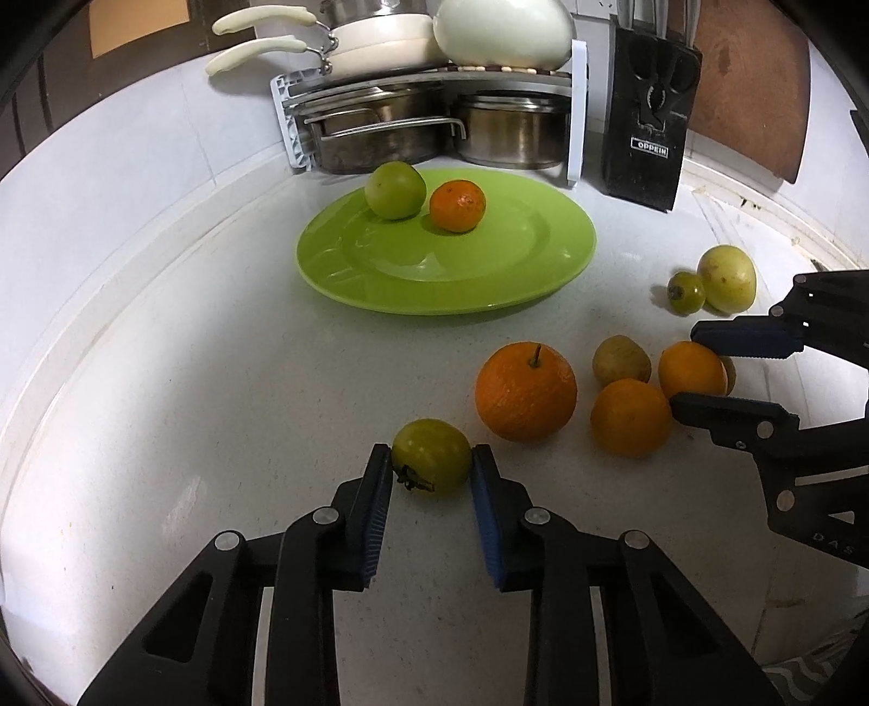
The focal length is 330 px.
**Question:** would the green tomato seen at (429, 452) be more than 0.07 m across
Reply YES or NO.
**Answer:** NO

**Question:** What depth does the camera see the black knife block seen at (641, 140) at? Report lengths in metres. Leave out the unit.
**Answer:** 0.231

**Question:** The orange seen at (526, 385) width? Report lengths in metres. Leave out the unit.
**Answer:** 0.040

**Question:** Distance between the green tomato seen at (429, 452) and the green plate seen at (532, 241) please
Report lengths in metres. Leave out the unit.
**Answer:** 0.183

